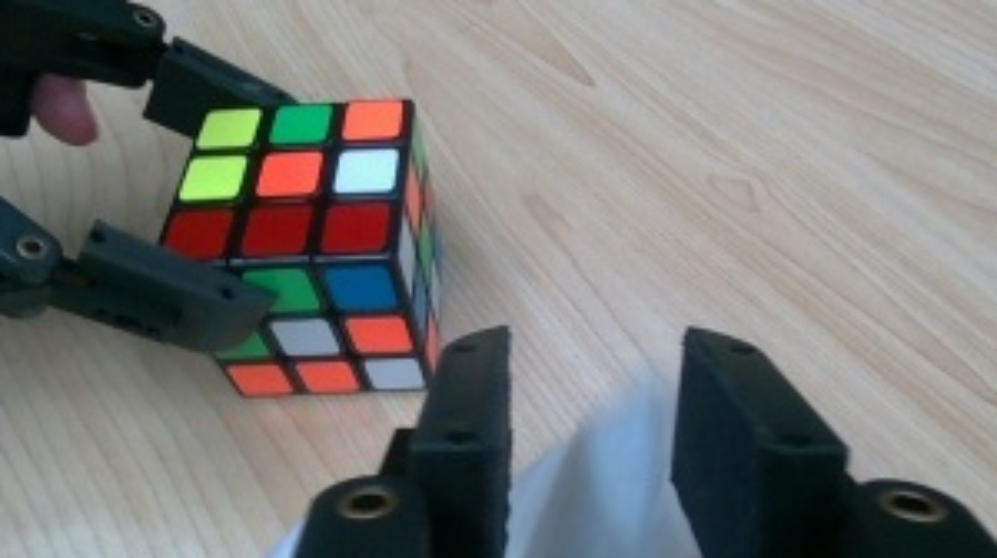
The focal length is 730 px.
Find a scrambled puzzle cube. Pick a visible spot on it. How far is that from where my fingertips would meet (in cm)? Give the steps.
Where the fingertips would meet: pixel (581, 400), depth ≈ 11.2 cm
Scrambled puzzle cube: pixel (304, 207), depth ≈ 16.6 cm
Forward = object depth - fingertip depth = 16.6 - 11.2 = 5.4 cm
Right of the fingertips ≈ -5.9 cm
Down from the fingertips ≈ -4.1 cm
Straight-line distance = √(forward² + right² + down²) = √(5.4² + (-5.9)² + (-4.1)²) = 9.0 cm
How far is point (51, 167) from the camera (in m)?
0.263
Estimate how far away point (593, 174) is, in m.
0.248
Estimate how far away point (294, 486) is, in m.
0.189
